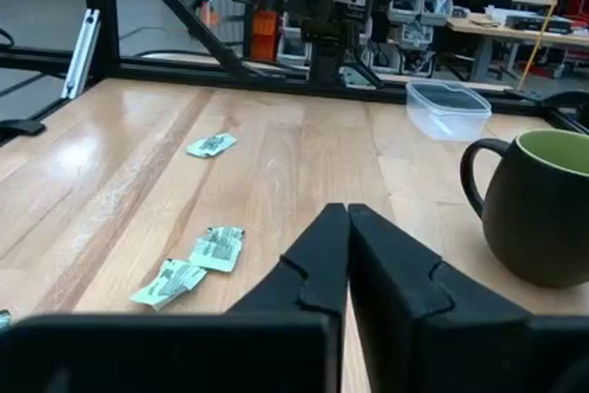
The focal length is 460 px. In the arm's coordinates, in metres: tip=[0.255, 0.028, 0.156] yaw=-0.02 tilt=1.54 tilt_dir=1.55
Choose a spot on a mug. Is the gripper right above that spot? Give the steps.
Mug: pixel (557, 209)
Going straight down, the gripper lands: below the picture
Error right in the picture ≈ 0.174 m
Error up in the picture ≈ 0.179 m
Picture right, in the arm's axes = (cos(yaw), sin(yaw)) = (cos(-0.02), sin(-0.02)) = (1.000, -0.020)
Picture up, in the arm's axes = (-sin(yaw), cos(yaw)) = (0.020, 1.000)
Move = error right · picture right + error up · picture up = 0.174 · (1.000, -0.020) + 0.179 · (0.020, 1.000) = (0.178, 0.176) m
Goal = tip + move = (0.255, 0.028) + (0.178, 0.176) = (0.433, 0.204) m
Distance to move = √(0.178² + 0.176²) = 0.250 m
Lined up (within 0.02 m)? 0.250 ≥ 0.02, so no
